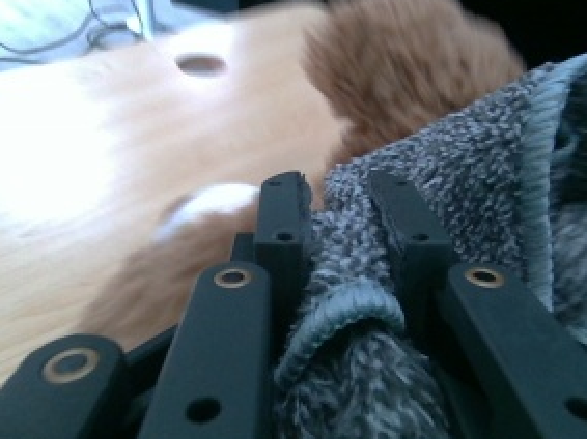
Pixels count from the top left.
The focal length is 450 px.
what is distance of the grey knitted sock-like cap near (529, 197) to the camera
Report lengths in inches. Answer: 4.1 inches
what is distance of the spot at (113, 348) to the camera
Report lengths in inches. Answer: 2.5 inches
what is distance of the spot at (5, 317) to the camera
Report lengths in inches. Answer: 8.9 inches
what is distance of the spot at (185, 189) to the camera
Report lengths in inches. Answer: 12.2 inches
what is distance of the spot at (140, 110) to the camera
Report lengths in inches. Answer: 14.9 inches
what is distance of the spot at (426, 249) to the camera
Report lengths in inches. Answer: 3.2 inches
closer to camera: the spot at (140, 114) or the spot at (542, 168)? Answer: the spot at (542, 168)
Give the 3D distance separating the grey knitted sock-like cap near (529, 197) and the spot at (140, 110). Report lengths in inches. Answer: 13.4 inches
